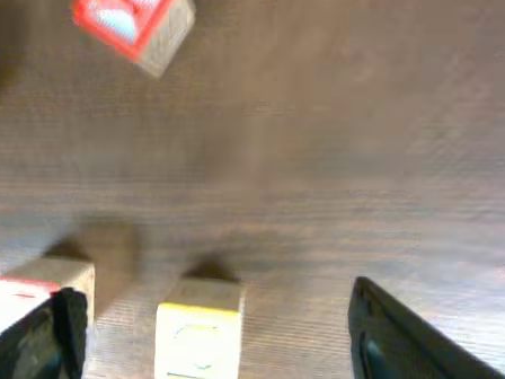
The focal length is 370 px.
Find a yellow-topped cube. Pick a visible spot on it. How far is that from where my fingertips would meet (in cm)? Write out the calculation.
Where the fingertips would meet: at (201, 306), depth ~ 9.5 cm
Yellow-topped cube: at (201, 309), depth ~ 13.2 cm
Ahead = object depth - fingertip depth = 13.2 - 9.5 = 3.7 cm
Right of the fingertips ~ -0.1 cm
Down from the fingertips ~ 1.4 cm
Total distance = sqrt(ahead**2 + right**2 + down**2) = sqrt(3.7**2 + (-0.1)**2 + 1.4**2) = 4.0 cm
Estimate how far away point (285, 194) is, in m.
0.152
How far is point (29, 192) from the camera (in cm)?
17.2
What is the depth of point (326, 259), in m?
0.151
